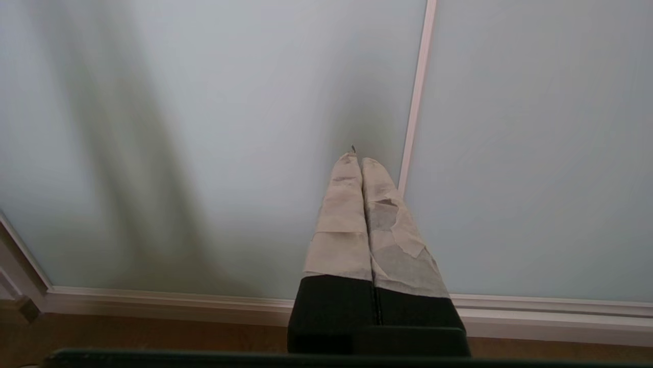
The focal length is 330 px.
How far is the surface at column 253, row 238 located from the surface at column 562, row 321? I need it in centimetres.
72.6 centimetres or so.
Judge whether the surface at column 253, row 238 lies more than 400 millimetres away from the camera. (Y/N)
Y.
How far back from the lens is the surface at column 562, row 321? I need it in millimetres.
753 millimetres or so.
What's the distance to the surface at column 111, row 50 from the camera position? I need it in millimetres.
Close to 467 millimetres.
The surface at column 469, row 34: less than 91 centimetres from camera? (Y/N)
Y.
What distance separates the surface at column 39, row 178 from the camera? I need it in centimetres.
Depth: 60.0 centimetres.
